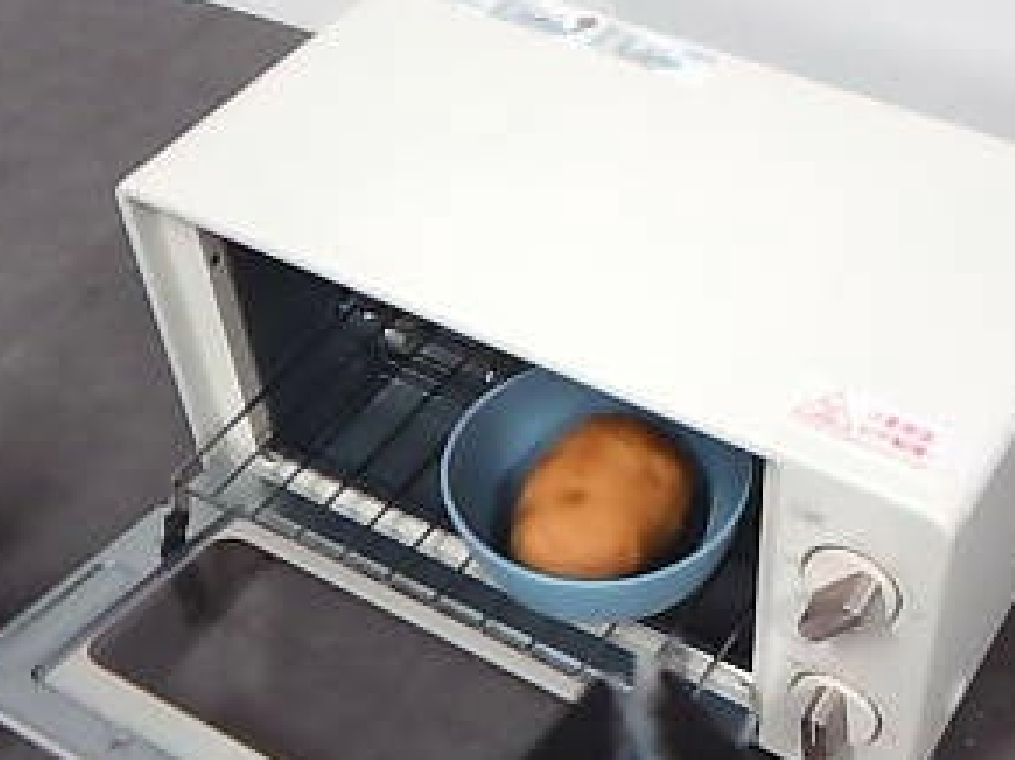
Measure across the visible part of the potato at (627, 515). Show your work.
Physical size ≈ 6.2 cm
Endpoints: (534, 469), (678, 541)
Apparent size = √((678 - 534)² + (541 - 469)²) = 161 px
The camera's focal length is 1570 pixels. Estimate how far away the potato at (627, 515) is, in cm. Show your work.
Depth = focal length × physical size / apparent size = 1570 × 6.2 / 161 = 60.5 cm
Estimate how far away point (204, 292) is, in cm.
65.5
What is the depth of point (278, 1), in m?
1.075
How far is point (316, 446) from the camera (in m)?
0.726
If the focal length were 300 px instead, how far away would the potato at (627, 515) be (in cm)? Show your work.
Depth = focal length × physical size / apparent size = 300 × 6.2 / 161 = 11.6 cm
